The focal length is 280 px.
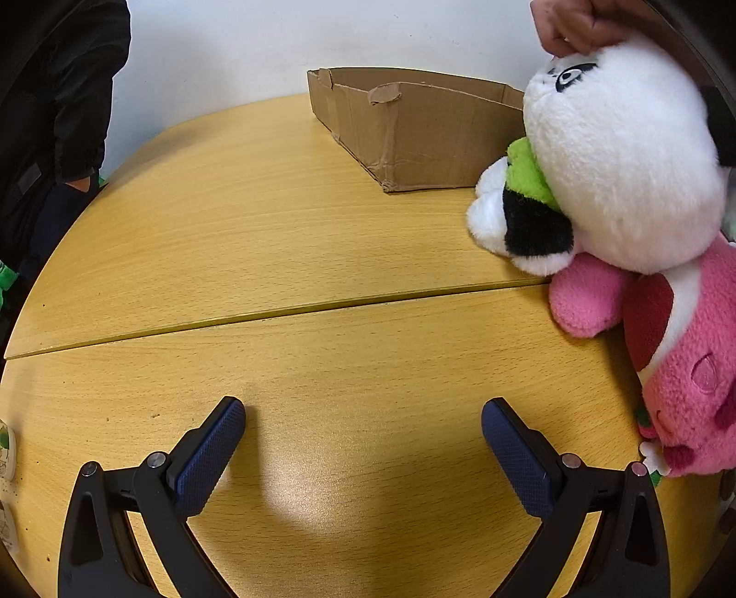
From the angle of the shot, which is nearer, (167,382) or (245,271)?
(167,382)

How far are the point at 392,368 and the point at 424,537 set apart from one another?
74 millimetres

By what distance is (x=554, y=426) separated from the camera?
102 mm

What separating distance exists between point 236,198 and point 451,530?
26.3cm

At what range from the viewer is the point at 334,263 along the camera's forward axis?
16.0cm

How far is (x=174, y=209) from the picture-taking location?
0.212m

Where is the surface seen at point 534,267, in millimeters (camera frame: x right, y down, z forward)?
(92, -25, 131)

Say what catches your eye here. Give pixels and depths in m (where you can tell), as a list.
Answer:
- round wooden table (275, 230): 0.180 m
- open cardboard box (413, 124)
- panda plush (617, 161)
- pink plush (680, 369)

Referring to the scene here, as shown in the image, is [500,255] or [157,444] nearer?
[157,444]

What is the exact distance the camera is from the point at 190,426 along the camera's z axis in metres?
0.103

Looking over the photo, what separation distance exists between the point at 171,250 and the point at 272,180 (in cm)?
11.0

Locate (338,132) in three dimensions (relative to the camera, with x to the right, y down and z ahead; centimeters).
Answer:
(-2.7, -19.9, 26.2)

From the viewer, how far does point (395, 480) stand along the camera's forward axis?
93mm

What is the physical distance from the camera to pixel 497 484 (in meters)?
0.089

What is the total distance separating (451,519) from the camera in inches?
3.25

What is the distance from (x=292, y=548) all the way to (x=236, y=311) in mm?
116

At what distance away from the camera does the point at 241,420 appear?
0.100 metres

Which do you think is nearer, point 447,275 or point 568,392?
point 568,392
